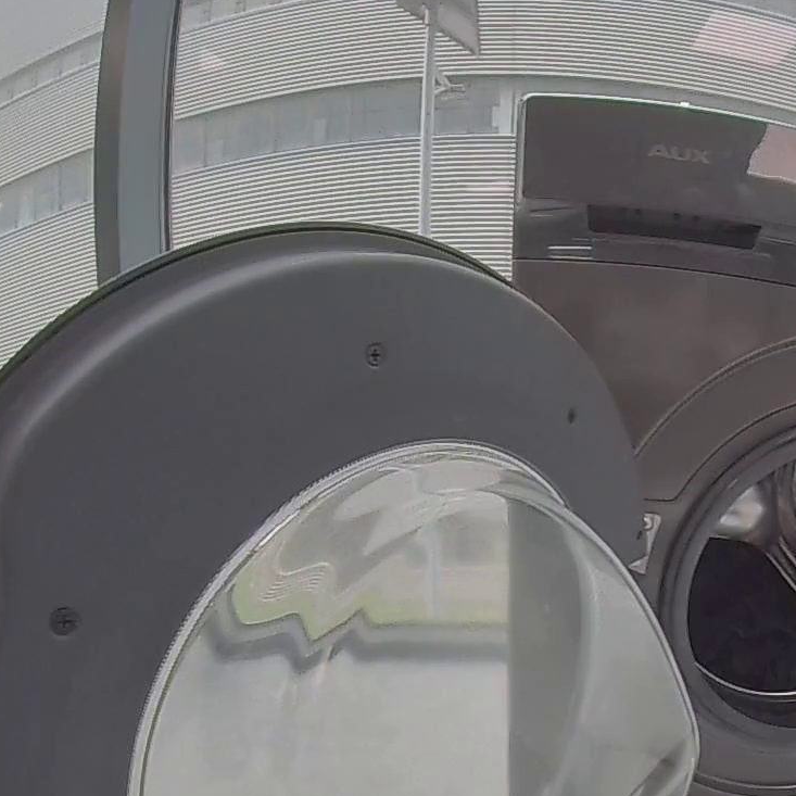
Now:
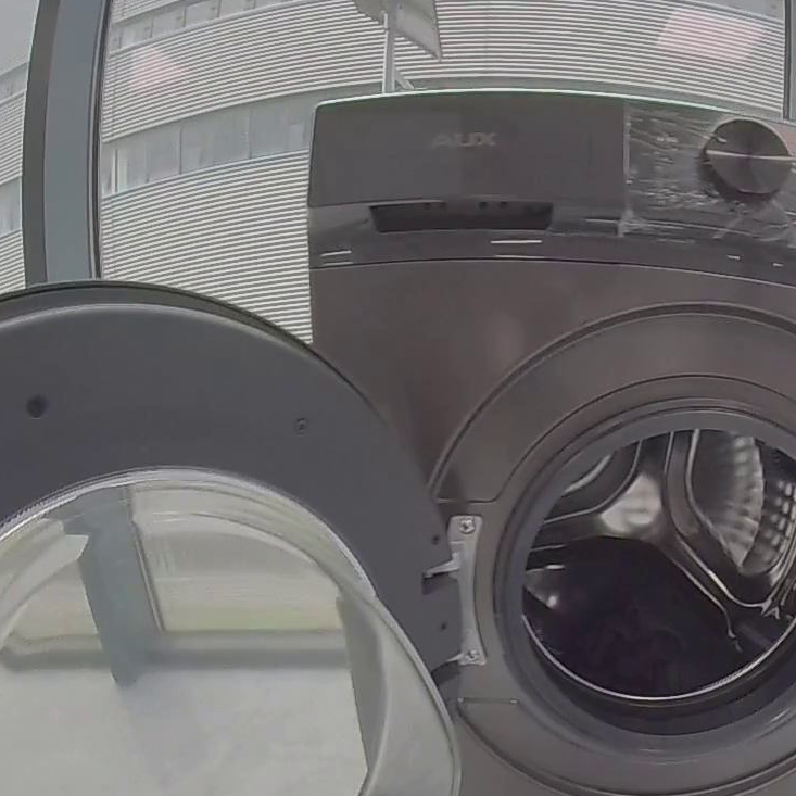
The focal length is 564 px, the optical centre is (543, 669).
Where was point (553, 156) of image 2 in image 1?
[761, 182]
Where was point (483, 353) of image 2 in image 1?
[682, 359]
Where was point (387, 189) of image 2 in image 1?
[602, 191]
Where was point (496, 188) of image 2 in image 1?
[711, 204]
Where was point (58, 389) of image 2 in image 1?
[395, 339]
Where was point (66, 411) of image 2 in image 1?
[400, 365]
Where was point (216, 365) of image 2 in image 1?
[520, 344]
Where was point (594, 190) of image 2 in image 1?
[795, 218]
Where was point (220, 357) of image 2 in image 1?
[524, 337]
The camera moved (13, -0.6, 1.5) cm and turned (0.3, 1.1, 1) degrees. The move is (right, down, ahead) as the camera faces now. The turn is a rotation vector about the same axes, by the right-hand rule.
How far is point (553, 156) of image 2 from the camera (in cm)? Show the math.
Same point in image 1: (761, 182)
Lens distortion: too large to triangulate
Depth: about 28.2 cm
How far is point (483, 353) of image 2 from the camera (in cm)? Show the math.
Same point in image 1: (682, 359)
Lens distortion: too large to triangulate
Depth: about 35.6 cm
